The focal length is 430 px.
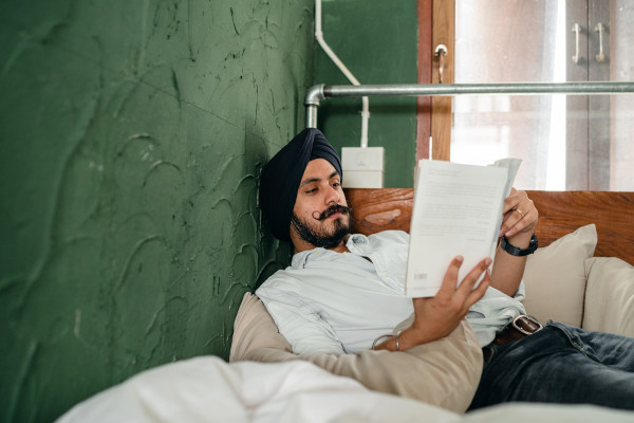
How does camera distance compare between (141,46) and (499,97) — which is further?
(499,97)

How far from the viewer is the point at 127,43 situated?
2.22 ft

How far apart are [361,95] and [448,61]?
1.75ft

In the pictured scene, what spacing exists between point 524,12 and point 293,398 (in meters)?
2.05

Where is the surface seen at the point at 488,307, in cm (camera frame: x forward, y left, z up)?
(110, -44, -25)

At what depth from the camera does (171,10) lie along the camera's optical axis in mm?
795

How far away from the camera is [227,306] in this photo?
106cm

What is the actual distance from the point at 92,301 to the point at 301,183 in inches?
32.0

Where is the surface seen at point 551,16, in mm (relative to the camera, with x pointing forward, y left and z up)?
(1906, -1049, 874)

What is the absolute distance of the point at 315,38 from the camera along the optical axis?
1929mm

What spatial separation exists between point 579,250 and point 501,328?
39 centimetres

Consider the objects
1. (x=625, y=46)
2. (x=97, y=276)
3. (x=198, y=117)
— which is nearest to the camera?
(x=97, y=276)

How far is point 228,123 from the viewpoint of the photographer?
106cm

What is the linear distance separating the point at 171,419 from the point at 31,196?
1.01ft

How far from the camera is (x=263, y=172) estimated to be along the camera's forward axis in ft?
4.29

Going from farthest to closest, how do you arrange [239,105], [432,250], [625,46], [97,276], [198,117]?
[625,46] > [239,105] > [198,117] > [432,250] > [97,276]

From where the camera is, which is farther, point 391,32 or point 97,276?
point 391,32

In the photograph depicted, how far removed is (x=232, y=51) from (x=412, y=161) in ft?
3.46

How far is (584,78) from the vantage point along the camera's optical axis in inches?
75.0

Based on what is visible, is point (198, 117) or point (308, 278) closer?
point (198, 117)

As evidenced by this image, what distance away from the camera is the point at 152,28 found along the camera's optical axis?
2.41 feet

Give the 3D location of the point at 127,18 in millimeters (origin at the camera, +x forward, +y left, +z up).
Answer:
(671, 299, 304)

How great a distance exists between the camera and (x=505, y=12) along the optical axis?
1.92 metres
